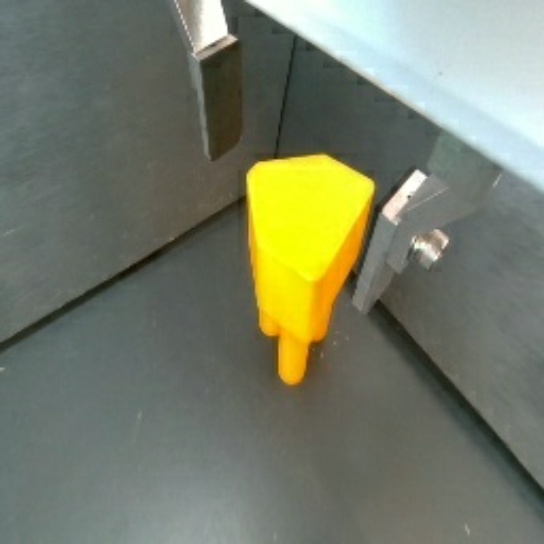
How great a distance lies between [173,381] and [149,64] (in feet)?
0.609

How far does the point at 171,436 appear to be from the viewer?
0.688 feet

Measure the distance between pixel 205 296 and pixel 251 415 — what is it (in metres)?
0.081

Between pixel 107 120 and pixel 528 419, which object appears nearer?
pixel 528 419

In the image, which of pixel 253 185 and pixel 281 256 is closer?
pixel 281 256

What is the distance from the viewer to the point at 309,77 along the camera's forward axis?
30.3cm

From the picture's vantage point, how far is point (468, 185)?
0.292ft

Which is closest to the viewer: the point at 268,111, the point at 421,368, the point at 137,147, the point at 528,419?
the point at 528,419

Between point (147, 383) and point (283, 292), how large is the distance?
4.84 inches

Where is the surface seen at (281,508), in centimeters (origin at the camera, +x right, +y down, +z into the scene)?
(0.9, 10.1, 19.1)

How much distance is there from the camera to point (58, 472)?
0.199 meters

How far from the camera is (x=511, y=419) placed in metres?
0.197

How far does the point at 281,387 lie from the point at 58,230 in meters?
0.183

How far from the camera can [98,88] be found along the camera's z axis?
0.813 ft

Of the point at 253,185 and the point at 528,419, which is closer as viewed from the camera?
the point at 253,185

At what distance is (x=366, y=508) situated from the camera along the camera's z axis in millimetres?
191

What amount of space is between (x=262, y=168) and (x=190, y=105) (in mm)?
136

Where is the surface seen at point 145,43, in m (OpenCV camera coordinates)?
(-0.095, -0.137, 0.260)

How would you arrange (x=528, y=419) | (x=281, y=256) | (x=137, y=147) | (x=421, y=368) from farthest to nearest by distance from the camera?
(x=137, y=147), (x=421, y=368), (x=528, y=419), (x=281, y=256)

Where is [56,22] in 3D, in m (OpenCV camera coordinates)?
(-0.149, -0.134, 0.234)

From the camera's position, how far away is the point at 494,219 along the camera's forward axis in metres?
0.212

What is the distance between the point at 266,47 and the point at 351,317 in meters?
0.199

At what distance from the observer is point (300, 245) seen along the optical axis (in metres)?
0.151
